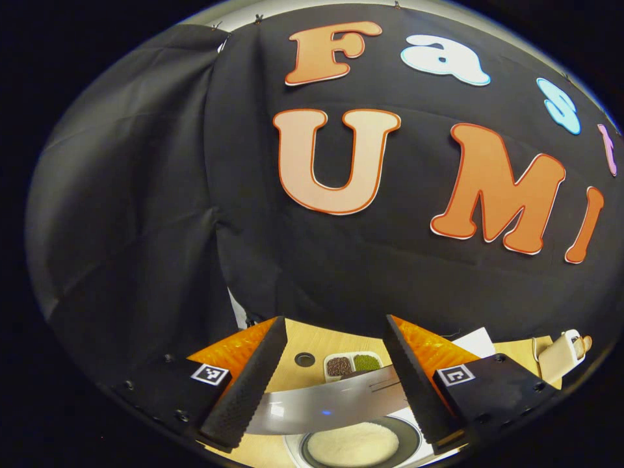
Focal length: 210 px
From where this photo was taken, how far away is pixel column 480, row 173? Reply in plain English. From where the picture was taken, pixel column 480, row 173 is about 32.8 cm away.
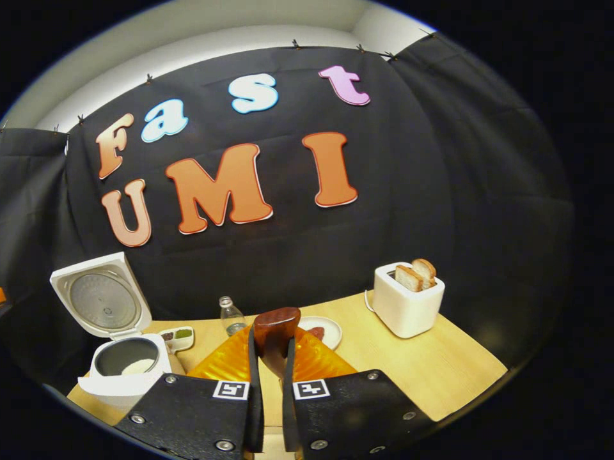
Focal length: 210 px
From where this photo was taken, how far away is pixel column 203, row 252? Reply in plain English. From where the picture was taken, pixel column 203, row 252 is about 69.7 cm away.
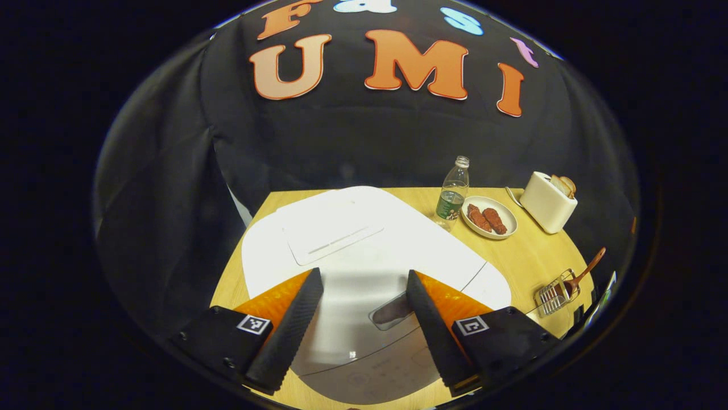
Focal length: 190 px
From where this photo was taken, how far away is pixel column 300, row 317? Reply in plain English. From where the picture was taken, pixel column 300, row 317 is about 9.0 cm away.
